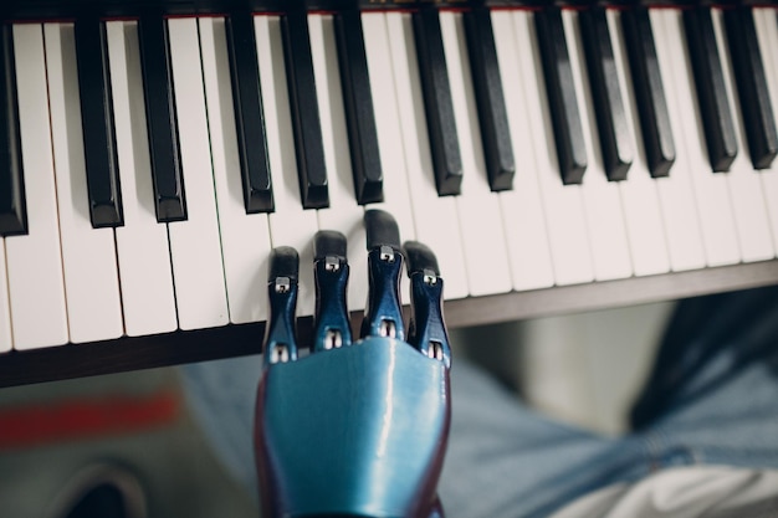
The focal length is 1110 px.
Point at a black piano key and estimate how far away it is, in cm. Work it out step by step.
Location: (97, 122)
Edge pixels: (87, 15), (107, 226)
Size in pixels = sqrt((107 - 87)^2 + (226 - 15)^2) = 212 px
Physical size ≈ 9.3 cm
Depth = focal length * physical size / size in pixels = 1110 * 9.3 / 212 = 48.7 cm
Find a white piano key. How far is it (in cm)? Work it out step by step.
Location: (40, 208)
Edge pixels: (32, 24), (37, 347)
Size in pixels = sqrt((37 - 32)^2 + (347 - 24)^2) = 323 px
Physical size ≈ 14.1 cm
Depth = focal length * physical size / size in pixels = 1110 * 14.1 / 323 = 48.5 cm
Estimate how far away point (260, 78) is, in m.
0.511
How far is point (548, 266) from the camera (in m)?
0.531
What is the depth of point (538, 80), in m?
0.542
